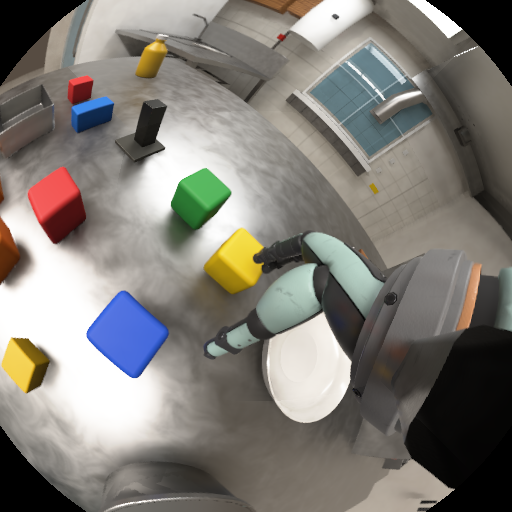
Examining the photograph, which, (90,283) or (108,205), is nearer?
(90,283)

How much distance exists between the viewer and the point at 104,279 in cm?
17.9

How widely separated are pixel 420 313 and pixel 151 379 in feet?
0.842

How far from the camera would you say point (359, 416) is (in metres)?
0.342

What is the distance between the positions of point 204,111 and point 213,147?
8.09 inches

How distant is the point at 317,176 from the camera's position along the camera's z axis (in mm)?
724

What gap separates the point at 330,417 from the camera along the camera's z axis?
0.947ft

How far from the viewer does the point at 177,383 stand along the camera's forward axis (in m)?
0.183

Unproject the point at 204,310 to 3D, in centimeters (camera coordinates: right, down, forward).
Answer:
(-7.3, 7.7, 24.7)

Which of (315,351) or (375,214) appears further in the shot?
(375,214)

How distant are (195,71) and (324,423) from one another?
1.452m

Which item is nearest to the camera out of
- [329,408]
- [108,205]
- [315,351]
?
[108,205]

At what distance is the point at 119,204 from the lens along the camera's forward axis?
8.69 inches

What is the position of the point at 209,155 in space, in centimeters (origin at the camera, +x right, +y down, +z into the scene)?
(-10.8, -23.3, 37.6)

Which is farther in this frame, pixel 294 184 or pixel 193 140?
pixel 294 184

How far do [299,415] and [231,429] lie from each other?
10.7 cm

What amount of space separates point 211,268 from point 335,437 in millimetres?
507

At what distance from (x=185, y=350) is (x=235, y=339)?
15.9 cm

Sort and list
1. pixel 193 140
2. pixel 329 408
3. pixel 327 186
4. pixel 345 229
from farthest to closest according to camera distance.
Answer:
1. pixel 327 186
2. pixel 345 229
3. pixel 193 140
4. pixel 329 408

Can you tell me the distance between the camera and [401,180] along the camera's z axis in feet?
7.431

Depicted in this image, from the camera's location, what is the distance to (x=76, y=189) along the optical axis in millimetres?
132

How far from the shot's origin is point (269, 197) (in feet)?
1.448

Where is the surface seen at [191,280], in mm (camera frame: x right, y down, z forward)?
(-93, 35, 253)
